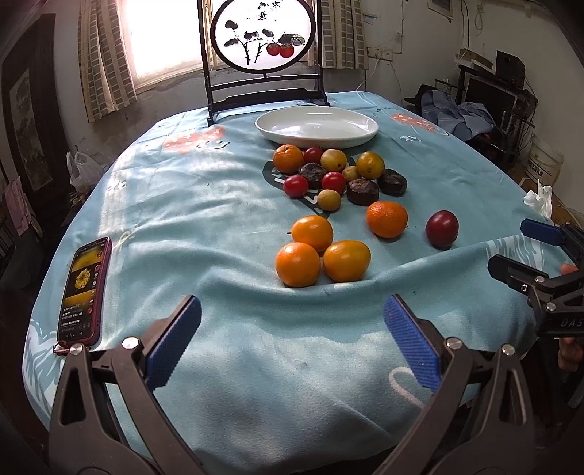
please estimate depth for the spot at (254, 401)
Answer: 0.111 metres.
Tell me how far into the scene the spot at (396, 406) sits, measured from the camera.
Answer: 0.098 metres.
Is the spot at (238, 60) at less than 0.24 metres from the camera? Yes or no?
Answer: No.
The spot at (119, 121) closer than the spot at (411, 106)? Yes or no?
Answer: Yes.
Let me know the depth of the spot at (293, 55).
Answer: 0.505 metres.
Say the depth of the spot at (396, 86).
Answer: 1.155 metres.
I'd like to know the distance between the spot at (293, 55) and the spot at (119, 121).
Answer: 1.160 metres.
